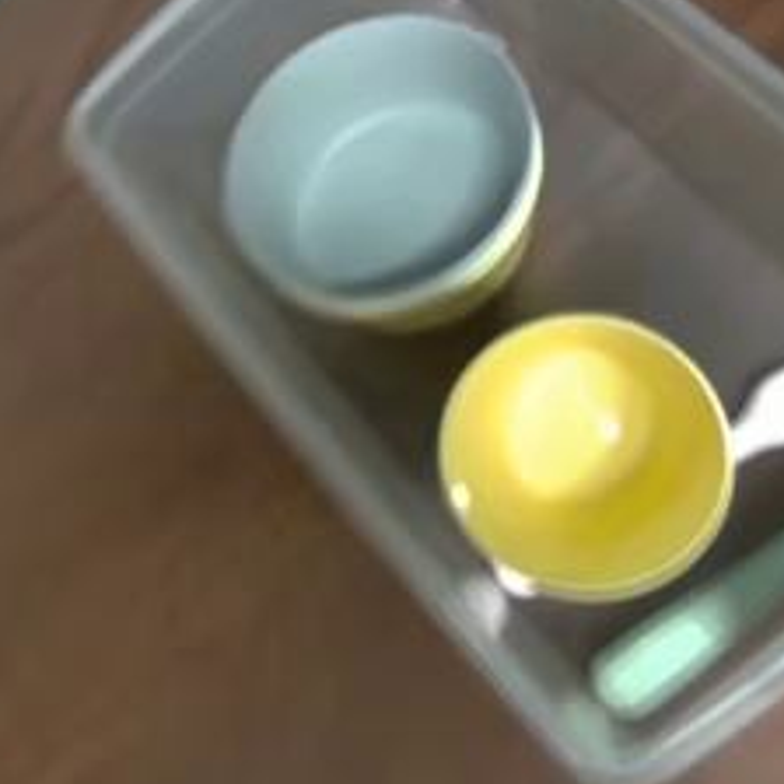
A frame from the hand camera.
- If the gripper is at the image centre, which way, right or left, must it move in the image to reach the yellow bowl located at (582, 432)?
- right
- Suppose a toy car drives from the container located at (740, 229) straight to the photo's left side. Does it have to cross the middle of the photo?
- yes
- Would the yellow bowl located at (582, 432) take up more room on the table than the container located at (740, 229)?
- no
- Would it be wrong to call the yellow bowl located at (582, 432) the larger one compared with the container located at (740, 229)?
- yes
